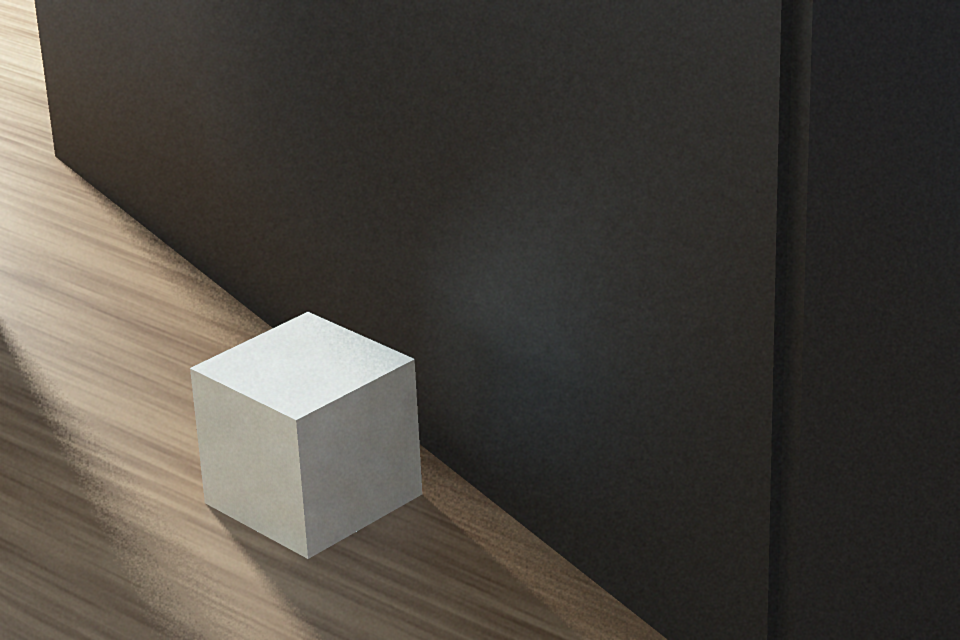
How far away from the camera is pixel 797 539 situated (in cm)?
60.9

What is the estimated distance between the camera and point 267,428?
2.324 feet

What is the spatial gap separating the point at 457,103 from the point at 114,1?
25.2 centimetres

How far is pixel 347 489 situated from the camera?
72.2 centimetres

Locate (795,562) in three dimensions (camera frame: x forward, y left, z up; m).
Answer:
(0.613, -0.083, -0.063)

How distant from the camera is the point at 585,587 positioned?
0.699 m

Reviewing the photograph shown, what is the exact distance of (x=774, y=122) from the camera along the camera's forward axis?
561 millimetres

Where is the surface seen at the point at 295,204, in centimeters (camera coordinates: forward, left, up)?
(80.7, 6.4, 4.0)

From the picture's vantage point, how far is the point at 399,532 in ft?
2.396

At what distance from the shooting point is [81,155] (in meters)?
0.975

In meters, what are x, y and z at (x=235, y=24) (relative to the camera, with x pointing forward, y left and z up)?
(0.807, 0.084, 0.102)

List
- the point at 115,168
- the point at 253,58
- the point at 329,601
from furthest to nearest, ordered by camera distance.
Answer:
the point at 115,168 > the point at 253,58 > the point at 329,601

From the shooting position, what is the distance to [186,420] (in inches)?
31.40

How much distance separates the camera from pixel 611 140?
62.4 cm

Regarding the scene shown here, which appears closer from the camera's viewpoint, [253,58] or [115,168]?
[253,58]

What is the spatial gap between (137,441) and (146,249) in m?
0.149

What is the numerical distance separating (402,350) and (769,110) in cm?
23.6

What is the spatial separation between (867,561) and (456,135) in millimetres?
177

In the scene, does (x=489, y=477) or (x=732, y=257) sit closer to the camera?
(x=732, y=257)

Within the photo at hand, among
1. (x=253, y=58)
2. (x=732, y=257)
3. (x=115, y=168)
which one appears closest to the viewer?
(x=732, y=257)

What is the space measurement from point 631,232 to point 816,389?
0.071 m

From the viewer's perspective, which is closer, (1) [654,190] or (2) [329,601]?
(1) [654,190]
